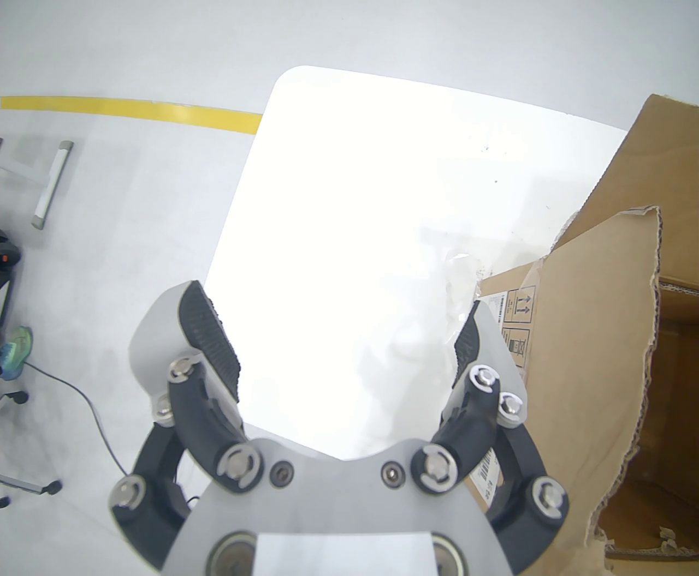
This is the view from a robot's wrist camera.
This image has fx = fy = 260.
Q: How far back from the lens is the surface at (141, 403)? (Unit: inches) No need to be exact. Digits only.
A: 42
Q: How far back from the lens is the surface at (293, 5)? (Unit: inches) No need to be exact. Digits only.
A: 46
Q: How far back from the lens is the surface at (68, 432)? (Unit: inches) No need to be exact. Digits only.
A: 43
Q: How far back from the lens is the surface at (473, 19)? (Unit: inches) No need to be exact. Digits only.
A: 42
Q: How far back from the lens is the surface at (255, 376)? (Unit: inches) No need to be exact. Digits only.
A: 16
